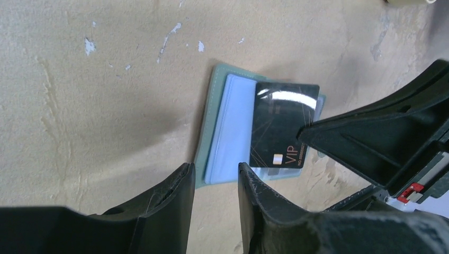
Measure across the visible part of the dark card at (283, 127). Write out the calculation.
True span ≈ 8.5 cm
Edges: (280, 167), (287, 83)
Span in the image = √((287 - 280)² + (167 - 83)²) = 84 px
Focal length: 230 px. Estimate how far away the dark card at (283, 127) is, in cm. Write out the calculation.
Depth = focal length · true span / span in the image = 230 · 8.5 / 84 = 23.3 cm
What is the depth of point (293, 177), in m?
0.28
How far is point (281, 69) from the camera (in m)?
0.22
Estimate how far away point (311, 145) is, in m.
0.21
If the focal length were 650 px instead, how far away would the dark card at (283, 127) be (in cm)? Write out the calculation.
Depth = focal length · true span / span in the image = 650 · 8.5 / 84 = 65.8 cm
